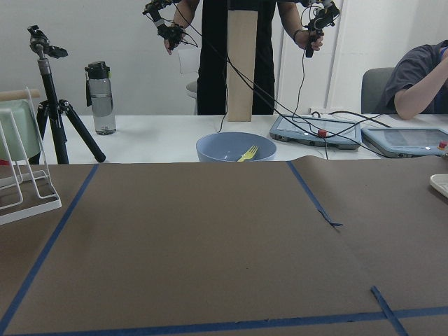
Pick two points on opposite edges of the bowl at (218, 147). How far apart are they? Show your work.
True size ≈ 19.6 cm
Edge pixels: (196, 147), (276, 147)
Size in pixels = 276 - 196 = 80 px
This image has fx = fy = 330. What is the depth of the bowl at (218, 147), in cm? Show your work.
Distance = focal length * true size / size in pixels = 330 * 19.6 / 80 = 80.9 cm
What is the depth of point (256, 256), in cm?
42.9
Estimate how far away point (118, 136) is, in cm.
108.9
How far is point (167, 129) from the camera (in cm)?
115.9
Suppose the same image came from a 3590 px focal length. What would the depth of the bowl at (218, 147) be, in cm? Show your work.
Distance = focal length * true size / size in pixels = 3590 * 19.6 / 80 = 879.5 cm
